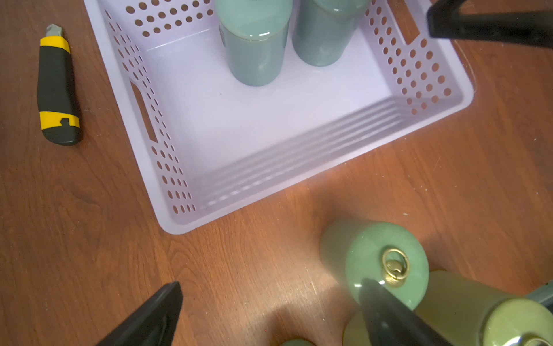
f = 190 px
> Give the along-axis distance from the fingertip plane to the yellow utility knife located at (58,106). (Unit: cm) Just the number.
19.2
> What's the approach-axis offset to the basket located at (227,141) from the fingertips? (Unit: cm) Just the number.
19.4
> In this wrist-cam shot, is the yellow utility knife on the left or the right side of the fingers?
left
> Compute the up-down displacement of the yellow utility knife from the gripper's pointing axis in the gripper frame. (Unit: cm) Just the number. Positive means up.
+5.2
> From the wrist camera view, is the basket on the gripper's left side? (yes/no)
Yes
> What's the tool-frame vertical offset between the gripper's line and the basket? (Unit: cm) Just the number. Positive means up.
+0.8
